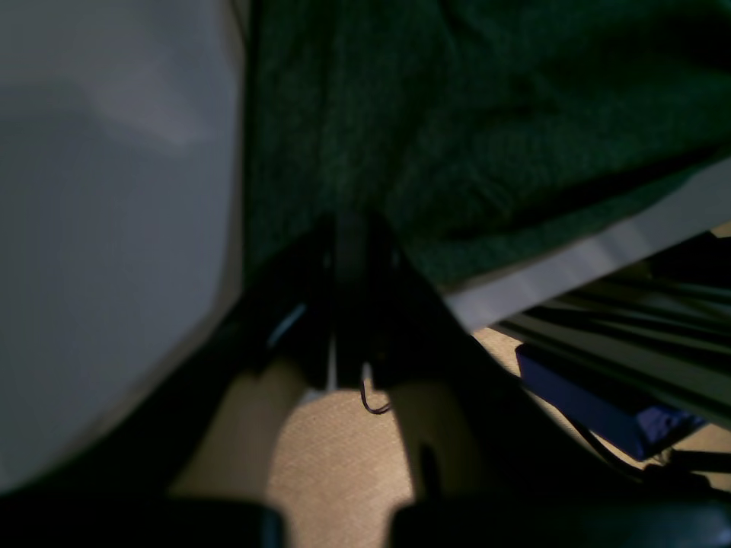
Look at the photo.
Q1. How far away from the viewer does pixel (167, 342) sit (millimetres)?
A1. Roughly 115mm.

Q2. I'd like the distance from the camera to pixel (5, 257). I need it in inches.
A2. Roughly 3.9in.

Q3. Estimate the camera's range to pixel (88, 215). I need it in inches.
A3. Roughly 4.1in.

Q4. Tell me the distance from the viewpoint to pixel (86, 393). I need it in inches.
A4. Roughly 4.3in.

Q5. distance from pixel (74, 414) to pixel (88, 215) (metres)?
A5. Roughly 0.055m.

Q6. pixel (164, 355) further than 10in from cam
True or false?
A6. False.

